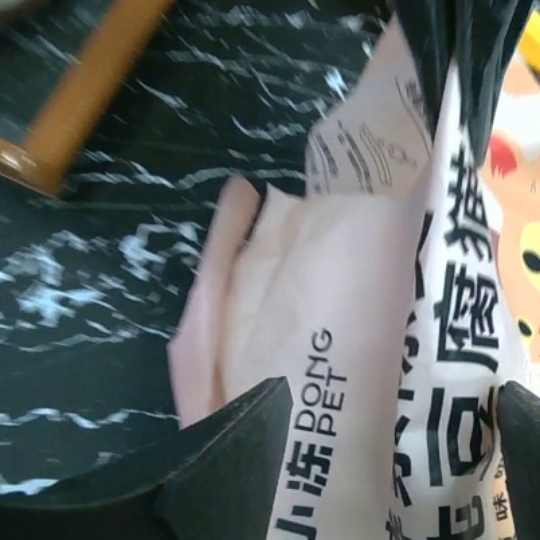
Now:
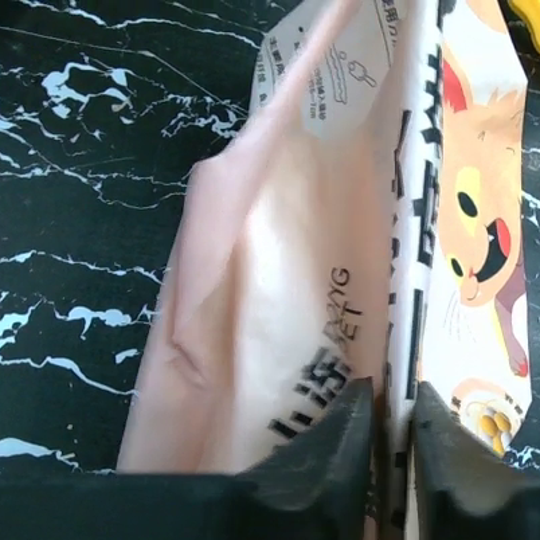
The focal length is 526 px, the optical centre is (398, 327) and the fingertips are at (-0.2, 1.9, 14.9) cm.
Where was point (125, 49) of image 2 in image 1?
[188, 202]
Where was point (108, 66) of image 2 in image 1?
[175, 223]
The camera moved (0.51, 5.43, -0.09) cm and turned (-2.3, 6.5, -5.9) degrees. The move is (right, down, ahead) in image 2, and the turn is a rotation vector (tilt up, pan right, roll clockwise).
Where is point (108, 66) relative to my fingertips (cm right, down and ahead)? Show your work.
In image 1: (175, 223)
Lens distortion: small
With the camera's turn undone = (175, 223) rotated by (2.3, -6.5, 5.9) degrees = (112, 167)
Parallax in y = 167 - 66 = 101 px
Pixels from centre = 167 - 327 = -160 px
Depth = (focal length * move down - pixels from centre * move ahead) / parallax = (526 * 5.43 - (-160) * (-0.09)) / 101 = (2856.18 - 14.4) / 101 = 2841.78 / 101 = 28.1 cm
Right of the camera ≈ -15.7 cm
Down from the camera ≈ -14.1 cm
Offset = (right, down, depth) - fingertips = (-15.7, -14.1, 28.1) - (-0.2, 1.9, 14.9) = (-15.5, -16.0, 13.2) cm
Between the fingers? no
